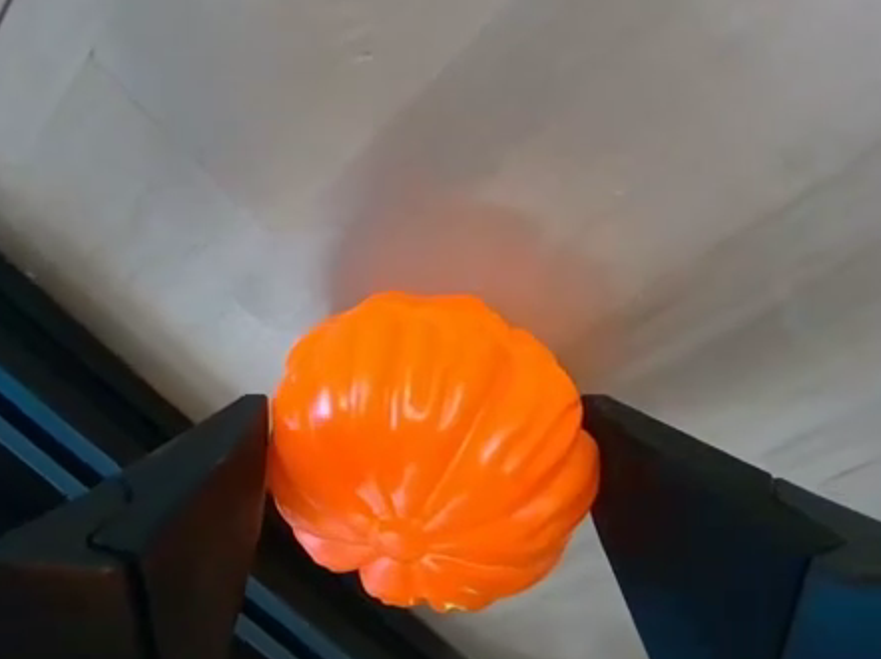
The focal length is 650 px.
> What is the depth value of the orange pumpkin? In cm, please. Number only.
8.3
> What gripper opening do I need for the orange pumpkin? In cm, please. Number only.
4.5
